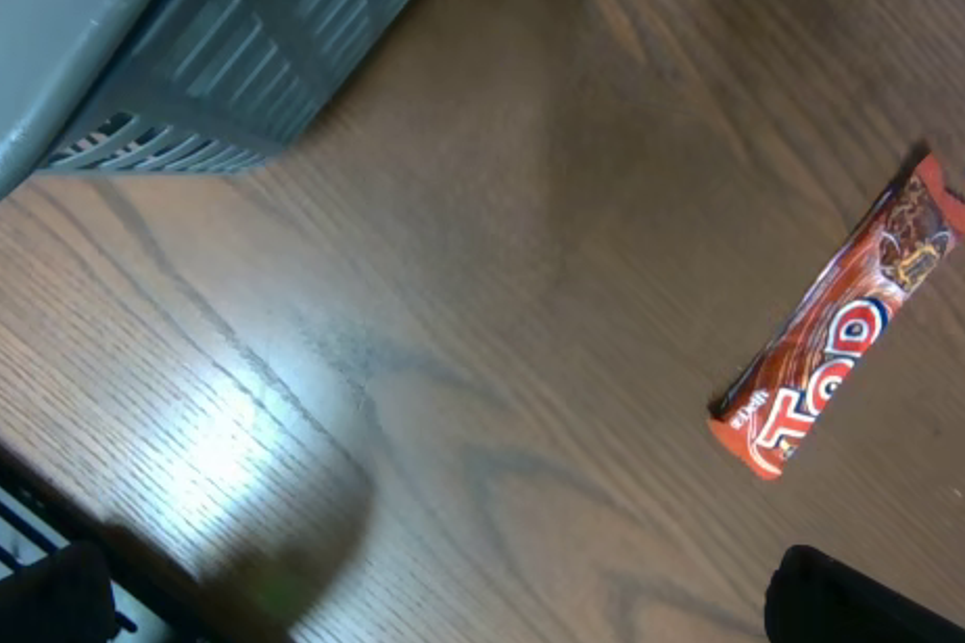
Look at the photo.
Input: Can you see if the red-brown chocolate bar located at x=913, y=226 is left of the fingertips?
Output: No.
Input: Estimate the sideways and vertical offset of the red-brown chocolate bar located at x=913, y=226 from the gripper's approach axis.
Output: 246mm right / 26mm down.
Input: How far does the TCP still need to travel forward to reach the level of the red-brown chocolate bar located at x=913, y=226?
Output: 269mm.
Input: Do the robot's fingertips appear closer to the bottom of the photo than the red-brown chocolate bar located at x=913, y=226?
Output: Yes.
